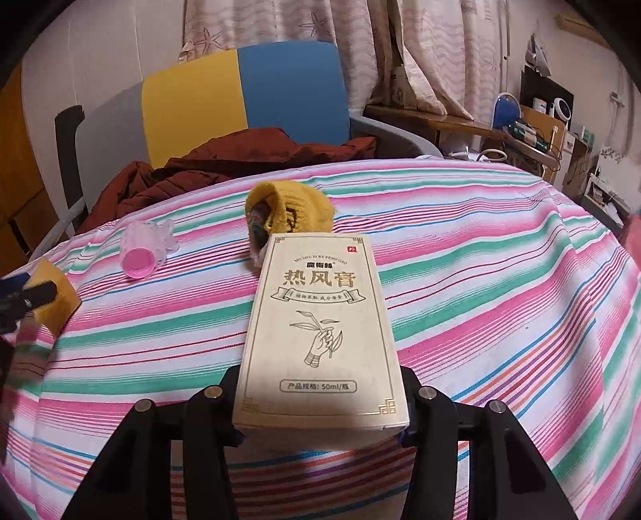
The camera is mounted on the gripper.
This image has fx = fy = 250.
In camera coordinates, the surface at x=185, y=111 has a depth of 0.595 m.
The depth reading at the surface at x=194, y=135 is 0.650 m.
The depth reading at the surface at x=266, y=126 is 0.706 m.
